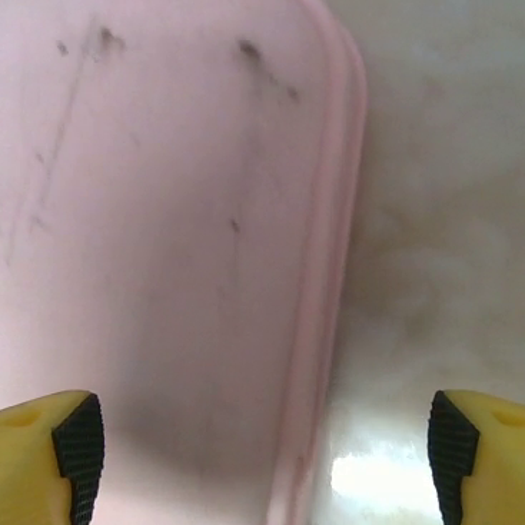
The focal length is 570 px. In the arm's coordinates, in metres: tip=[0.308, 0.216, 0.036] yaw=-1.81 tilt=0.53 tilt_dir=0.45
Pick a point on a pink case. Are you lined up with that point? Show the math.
Pink case: pixel (135, 146)
Where the gripper would land: (268, 417)
Offset right in the picture ≈ -0.023 m
Offset up in the picture ≈ 0.046 m
Picture right, in the arm's axes = (cos(yaw), sin(yaw)) = (cos(-1.81), sin(-1.81)) = (-0.237, -0.972)
Picture up, in the arm's axes = (-sin(yaw), cos(yaw)) = (0.972, -0.237)
Move = offset right · picture right + offset up · picture up = -0.023 · (-0.237, -0.972) + 0.046 · (0.972, -0.237) = (0.050, 0.011) m
New position = tip + move = (0.308, 0.216) + (0.050, 0.011) = (0.358, 0.227) m
Distance to move = √(0.050² + 0.011²) = 0.051 m
Lined up (within 0.02 m)? 0.051 ≥ 0.02, so no
